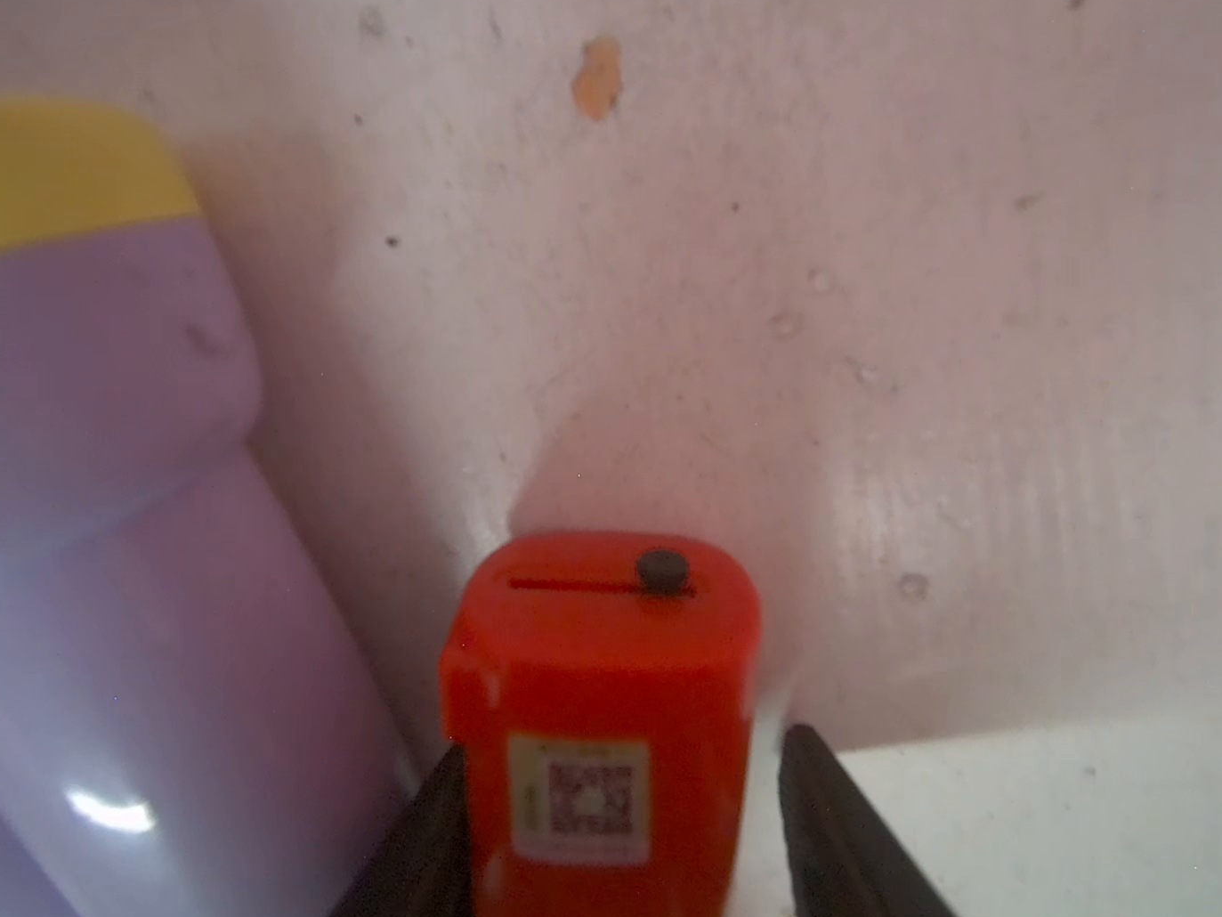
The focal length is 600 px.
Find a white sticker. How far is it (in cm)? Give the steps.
Position in the image: (576, 783)
Opposite edges: (511, 798), (649, 801)
Apparent span = sqrt((649 - 511)**2 + (801 - 798)**2) = 138 px
Real span ~ 1.6 cm
Depth = focal length * real span / apparent span = 600 * 1.6 / 138 = 7.0 cm
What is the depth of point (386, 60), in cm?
6.7
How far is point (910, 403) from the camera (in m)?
0.077
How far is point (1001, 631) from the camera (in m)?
0.088
